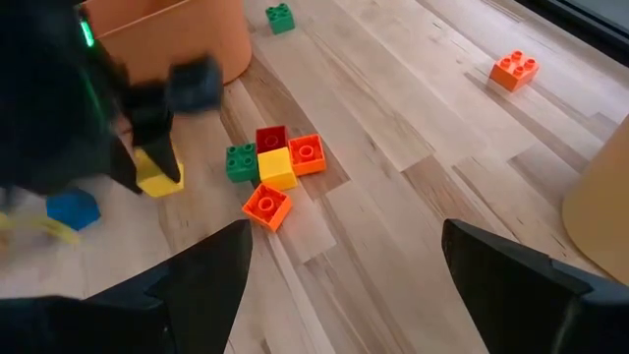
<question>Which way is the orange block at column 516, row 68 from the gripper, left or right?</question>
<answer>Right.</answer>
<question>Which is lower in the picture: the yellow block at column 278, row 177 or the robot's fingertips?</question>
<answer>The robot's fingertips.</answer>
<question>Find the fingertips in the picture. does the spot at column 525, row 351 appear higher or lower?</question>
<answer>Lower.</answer>
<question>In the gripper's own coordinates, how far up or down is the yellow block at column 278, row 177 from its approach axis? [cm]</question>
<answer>Down 4.8 cm.</answer>
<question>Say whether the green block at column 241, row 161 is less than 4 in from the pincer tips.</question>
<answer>No.</answer>
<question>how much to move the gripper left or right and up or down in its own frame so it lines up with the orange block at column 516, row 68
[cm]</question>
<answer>Right 19.4 cm, then up 4.6 cm.</answer>
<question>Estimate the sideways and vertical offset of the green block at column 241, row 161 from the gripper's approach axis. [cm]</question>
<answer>Left 9.0 cm, then down 4.2 cm.</answer>
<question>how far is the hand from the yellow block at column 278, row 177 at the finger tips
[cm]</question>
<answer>19.4 cm.</answer>
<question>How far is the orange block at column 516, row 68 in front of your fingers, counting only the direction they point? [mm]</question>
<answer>254 mm.</answer>
